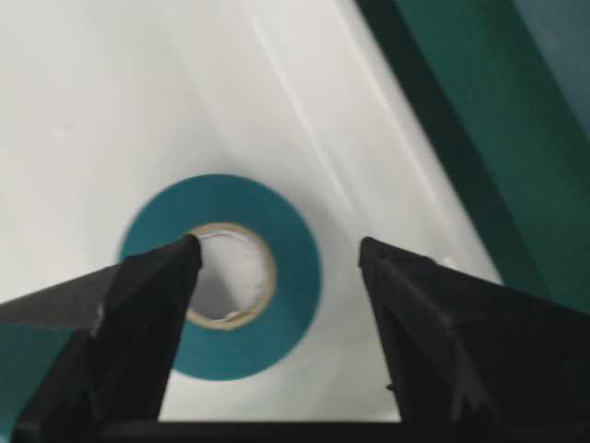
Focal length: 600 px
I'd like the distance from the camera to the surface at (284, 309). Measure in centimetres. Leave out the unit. 21.0
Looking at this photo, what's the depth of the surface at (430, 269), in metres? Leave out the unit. 0.120
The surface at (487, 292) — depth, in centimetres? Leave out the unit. 10.5
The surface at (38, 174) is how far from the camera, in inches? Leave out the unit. 8.8
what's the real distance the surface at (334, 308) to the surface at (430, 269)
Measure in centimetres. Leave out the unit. 11.2
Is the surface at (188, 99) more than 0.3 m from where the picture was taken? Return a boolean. false
